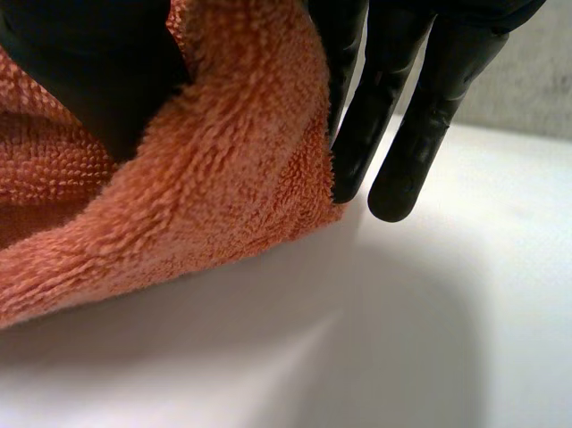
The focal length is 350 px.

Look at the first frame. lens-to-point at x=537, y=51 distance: 46.5 centimeters
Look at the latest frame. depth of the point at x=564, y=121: 47.3 centimeters
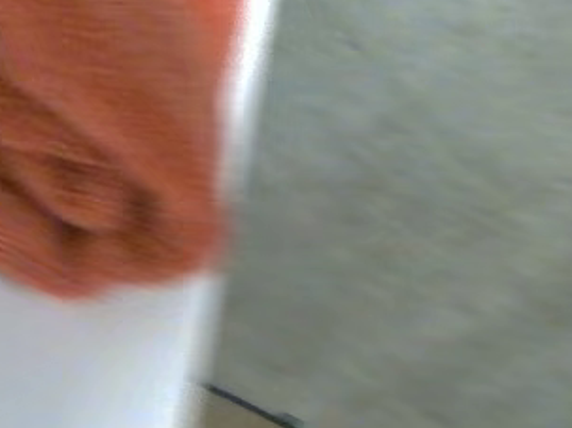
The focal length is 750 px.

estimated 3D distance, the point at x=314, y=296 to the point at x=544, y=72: 41.4 centimeters
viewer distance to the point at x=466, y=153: 73.4 centimeters
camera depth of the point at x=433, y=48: 64.9 centimeters
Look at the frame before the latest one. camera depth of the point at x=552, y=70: 46.3 centimeters
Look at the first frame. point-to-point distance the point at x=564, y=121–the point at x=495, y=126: 8.0 centimeters
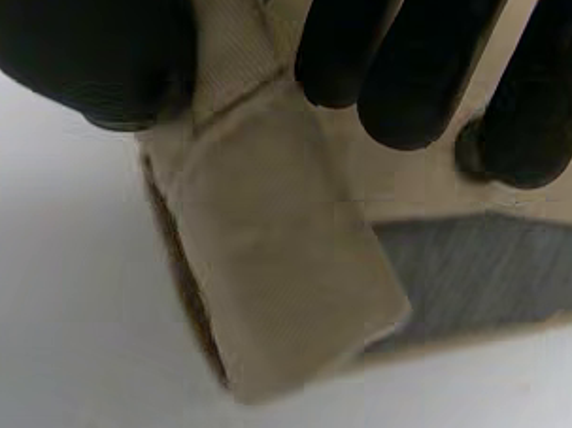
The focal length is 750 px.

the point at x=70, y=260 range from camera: 19.4 centimeters
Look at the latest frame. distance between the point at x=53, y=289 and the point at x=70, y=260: 0.8 centimeters
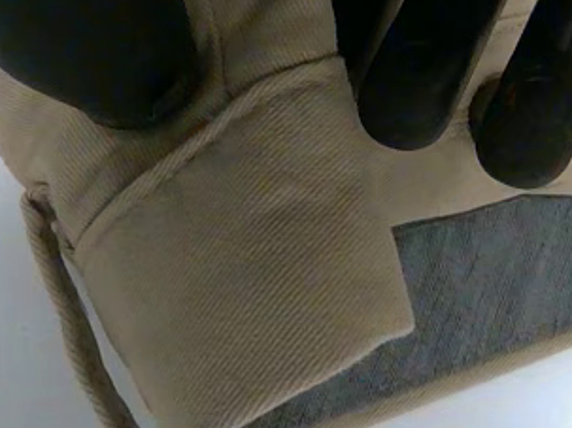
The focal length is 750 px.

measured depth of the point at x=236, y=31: 10.1 centimeters
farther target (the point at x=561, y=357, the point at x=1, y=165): the point at x=561, y=357
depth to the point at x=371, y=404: 15.3 centimeters
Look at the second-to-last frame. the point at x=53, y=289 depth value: 19.3 centimeters
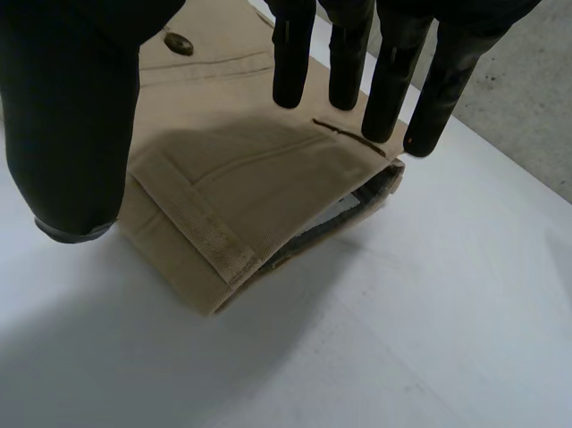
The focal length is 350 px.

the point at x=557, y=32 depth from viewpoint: 49.4 centimeters
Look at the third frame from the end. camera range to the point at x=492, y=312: 21.7 centimeters
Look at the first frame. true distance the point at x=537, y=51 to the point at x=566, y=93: 6.6 centimeters
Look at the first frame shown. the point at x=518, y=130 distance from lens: 50.6 centimeters
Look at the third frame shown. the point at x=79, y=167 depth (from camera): 19.6 centimeters
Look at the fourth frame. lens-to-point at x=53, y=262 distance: 13.4 centimeters
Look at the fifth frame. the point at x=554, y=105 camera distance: 52.1 centimeters
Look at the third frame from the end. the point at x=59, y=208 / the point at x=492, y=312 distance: 12.4 centimeters
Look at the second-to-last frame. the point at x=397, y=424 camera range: 15.8 centimeters
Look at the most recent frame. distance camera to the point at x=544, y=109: 52.8 centimeters
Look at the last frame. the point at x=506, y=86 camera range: 54.6 centimeters
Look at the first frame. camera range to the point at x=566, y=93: 46.3 centimeters
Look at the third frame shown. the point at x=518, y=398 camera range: 21.7 centimeters
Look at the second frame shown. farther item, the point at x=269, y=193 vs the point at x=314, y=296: the point at x=314, y=296
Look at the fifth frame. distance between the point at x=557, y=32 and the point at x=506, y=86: 8.7 centimeters
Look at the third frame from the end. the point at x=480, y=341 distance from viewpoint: 21.5 centimeters
